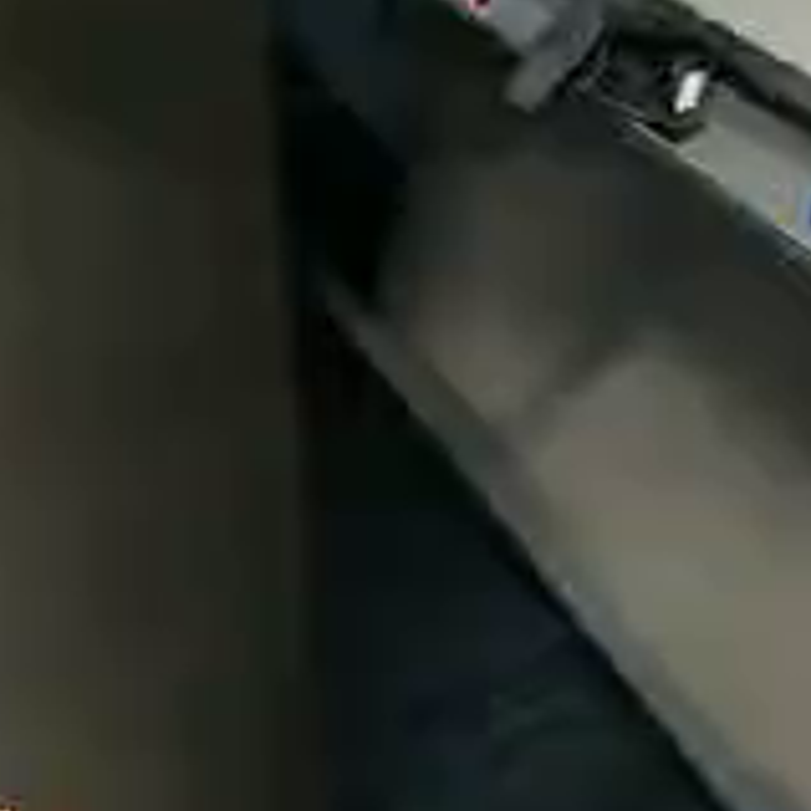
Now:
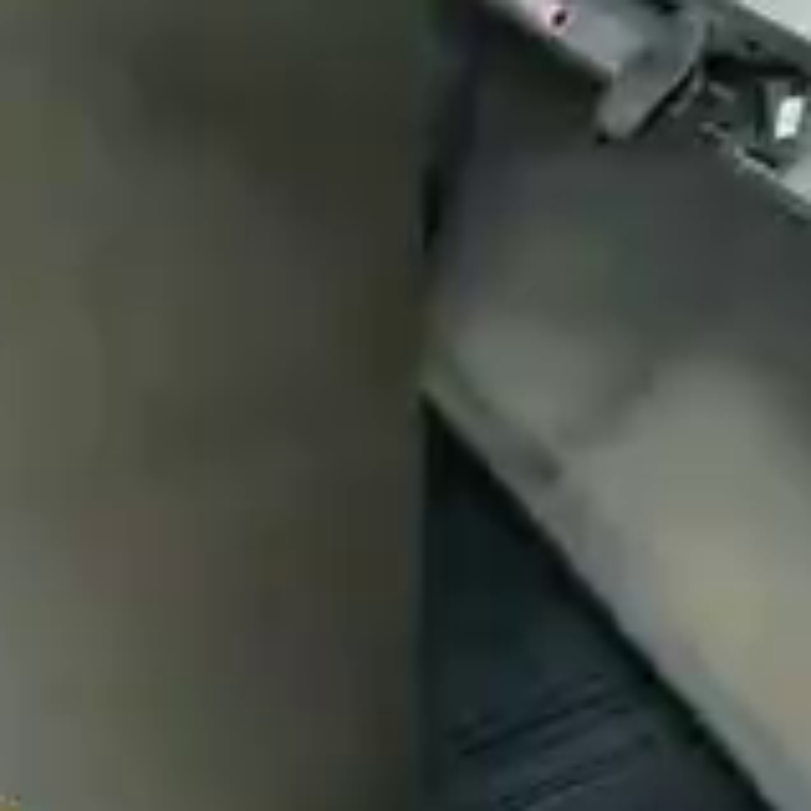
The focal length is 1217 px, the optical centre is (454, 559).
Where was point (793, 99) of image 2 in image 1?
[695, 74]
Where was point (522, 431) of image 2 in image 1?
[478, 411]
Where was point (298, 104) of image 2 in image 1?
[133, 61]
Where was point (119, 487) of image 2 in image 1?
out of view
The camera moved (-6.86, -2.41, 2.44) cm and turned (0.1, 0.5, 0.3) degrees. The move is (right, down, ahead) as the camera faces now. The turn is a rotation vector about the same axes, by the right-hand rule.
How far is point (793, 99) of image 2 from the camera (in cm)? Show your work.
Match in image 1: (695, 74)
Lens distortion: small
Corrected for the turn = (695, 74) rotated by (-0.1, -0.5, -0.3) degrees = (681, 76)
Shift in x = 681 - 793 = -112 px
Pixels from centre = 681 - 454 = 227 px
Depth = (focal length × move right - pixels from centre × move ahead) / shift = (1217 × (-6.86) - 227 × 2.44) / (-112) = (-8348.62 - 553.88) / (-112) = -8902.5 / (-112) = 79.5 cm
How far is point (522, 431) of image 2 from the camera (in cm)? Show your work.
Match in image 1: (478, 411)
Lens distortion: small
Corrected for the turn = (478, 411) rotated by (-0.1, -0.5, -0.3) degrees = (467, 413)
Shift in x = 467 - 522 = -55 px
Pixels from centre = 467 - 454 = 13 px
Depth = (focal length × move right - pixels from centre × move ahead) / shift = (1217 × (-6.86) - 13 × 2.44) / (-55) = (-8348.62 - 31.72) / (-55) = -8380.34 / (-55) = 152.4 cm
